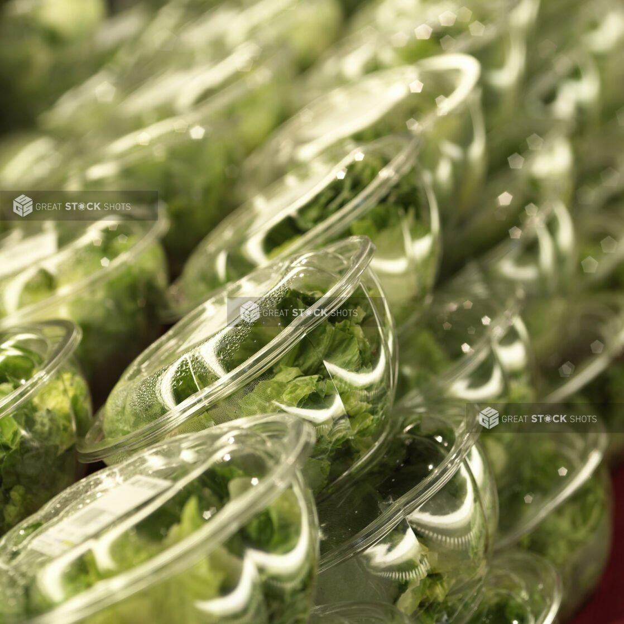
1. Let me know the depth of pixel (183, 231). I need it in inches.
31.9 in
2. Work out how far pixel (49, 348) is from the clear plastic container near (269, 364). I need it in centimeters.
14.5 cm
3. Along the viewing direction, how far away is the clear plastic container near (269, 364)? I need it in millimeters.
542 mm
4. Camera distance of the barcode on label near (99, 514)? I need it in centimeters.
50.1 cm
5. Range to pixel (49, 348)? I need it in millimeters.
623 mm
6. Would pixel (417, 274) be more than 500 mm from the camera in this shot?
yes
